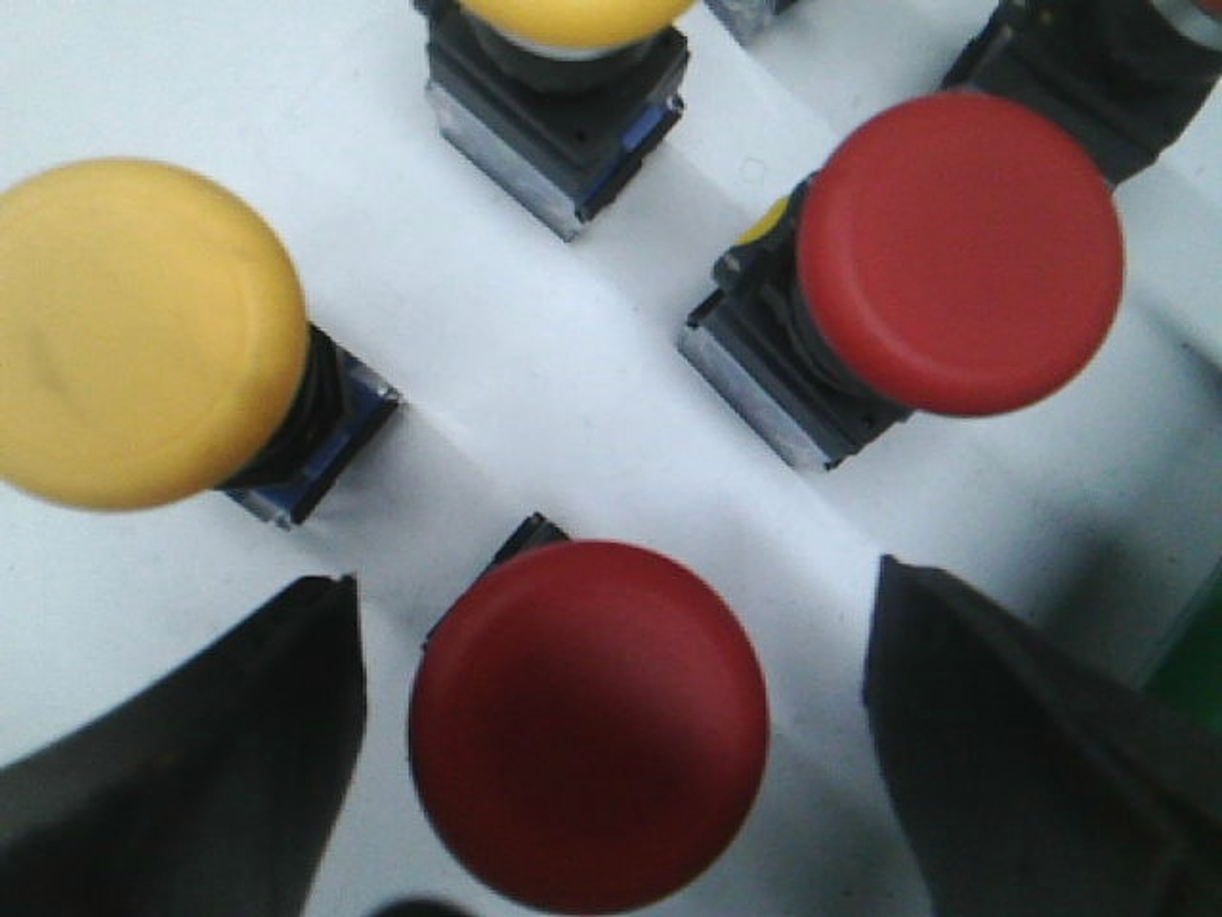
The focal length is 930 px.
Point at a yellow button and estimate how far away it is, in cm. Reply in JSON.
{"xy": [155, 329], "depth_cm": 9.8}
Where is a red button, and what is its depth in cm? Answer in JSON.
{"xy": [587, 726], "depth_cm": 9.7}
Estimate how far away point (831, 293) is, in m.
0.107
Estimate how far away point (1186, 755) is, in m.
0.073
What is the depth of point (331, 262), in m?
0.176
